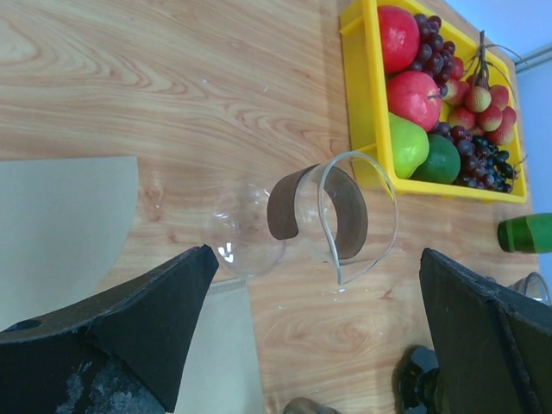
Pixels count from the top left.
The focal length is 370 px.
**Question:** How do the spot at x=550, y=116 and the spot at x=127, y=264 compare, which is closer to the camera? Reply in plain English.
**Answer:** Looks like the spot at x=127, y=264.

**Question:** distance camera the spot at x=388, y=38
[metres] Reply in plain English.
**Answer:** The depth is 0.401m.

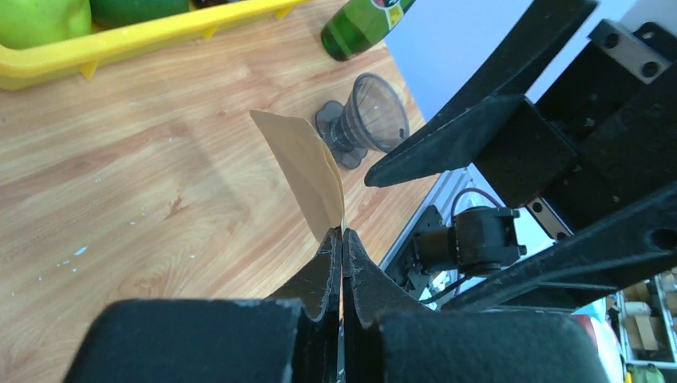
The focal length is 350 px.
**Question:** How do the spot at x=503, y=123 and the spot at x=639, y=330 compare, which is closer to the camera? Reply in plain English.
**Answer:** Looks like the spot at x=503, y=123.

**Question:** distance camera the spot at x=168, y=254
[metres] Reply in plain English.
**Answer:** The depth is 0.283m.

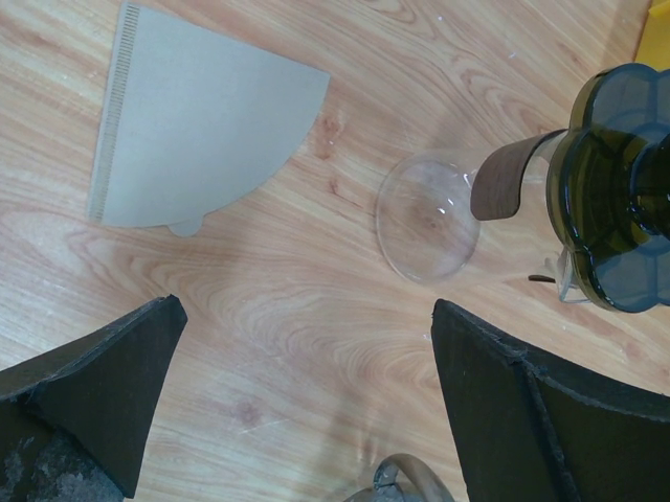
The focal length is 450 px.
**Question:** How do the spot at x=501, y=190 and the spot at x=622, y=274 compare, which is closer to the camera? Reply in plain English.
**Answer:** Looks like the spot at x=622, y=274.

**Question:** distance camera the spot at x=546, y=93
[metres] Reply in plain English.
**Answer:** The depth is 0.347m.

